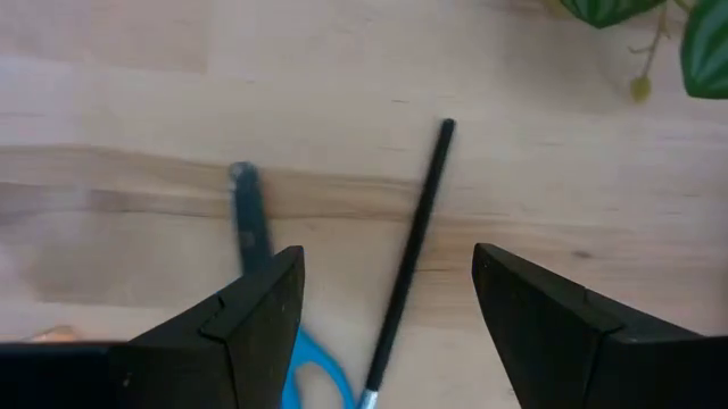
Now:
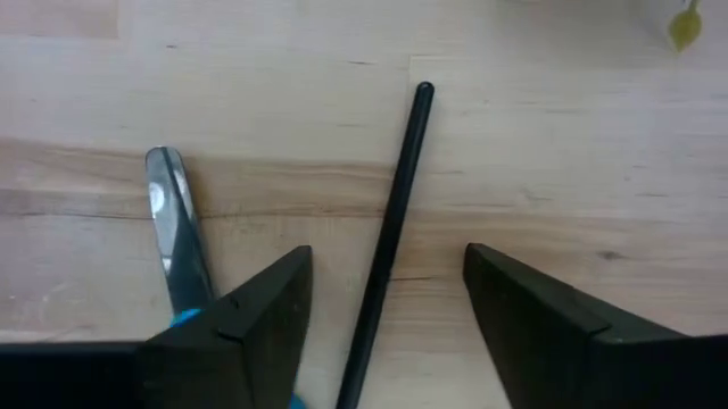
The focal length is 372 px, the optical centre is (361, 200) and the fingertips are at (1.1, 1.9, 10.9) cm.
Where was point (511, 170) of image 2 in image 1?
[508, 188]
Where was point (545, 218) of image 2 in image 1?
[534, 225]
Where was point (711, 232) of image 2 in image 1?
[658, 239]
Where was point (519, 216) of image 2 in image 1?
[514, 223]
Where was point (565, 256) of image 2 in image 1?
[549, 254]
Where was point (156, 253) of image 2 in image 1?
[230, 246]
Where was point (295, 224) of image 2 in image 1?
[342, 225]
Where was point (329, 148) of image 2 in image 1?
[372, 167]
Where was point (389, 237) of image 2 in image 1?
[416, 238]
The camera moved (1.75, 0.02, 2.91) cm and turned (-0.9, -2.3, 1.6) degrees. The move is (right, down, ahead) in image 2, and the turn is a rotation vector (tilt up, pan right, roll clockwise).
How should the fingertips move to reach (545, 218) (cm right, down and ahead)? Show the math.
Match in image 1: (534, 225)
Lens distortion: small
With the camera's turn undone = (534, 225) rotated by (0.9, 2.3, -1.6) degrees = (553, 214)
Disparity in x = 553 - 545 = 8 px, too small to triangulate
Depth by eye ≈ 10.5 cm
Right of the camera = (x - centre x) * depth / focal length = (545 - 361) * 10.5 / 372 = 5.2 cm
Down from the camera = (y - centre y) * depth / focal length = (218 - 200) * 10.5 / 372 = 0.5 cm
From the fingertips = (right, down, depth) - fingertips = (5.2, 0.5, 10.5) - (1.1, 1.9, 10.9) = (4.1, -1.4, -0.4) cm
Between the fingers? maybe
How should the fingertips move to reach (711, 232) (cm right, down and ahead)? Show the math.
Match in image 1: (658, 239)
Lens distortion: small
With the camera's turn undone = (658, 239) rotated by (0.9, 2.3, -1.6) degrees = (684, 226)
Disparity in x = 684 - 711 = -27 px
Pixels from centre = 684 - 361 = 323 px
Depth = (focal length * move right - pixels from centre * move ahead) / disparity = (372 * 1.75 - 323 * 2.91) / (-27) = (651 - 939.93) / (-27) = -288.93 / (-27) = 10.7 cm
Right of the camera = (x - centre x) * depth / focal length = (711 - 361) * 10.7 / 372 = 10.1 cm
Down from the camera = (y - centre y) * depth / focal length = (232 - 200) * 10.7 / 372 = 0.9 cm
From the fingertips = (right, down, depth) - fingertips = (10.1, 0.9, 10.7) - (1.1, 1.9, 10.9) = (9.0, -1.0, -0.2) cm
Between the fingers? no
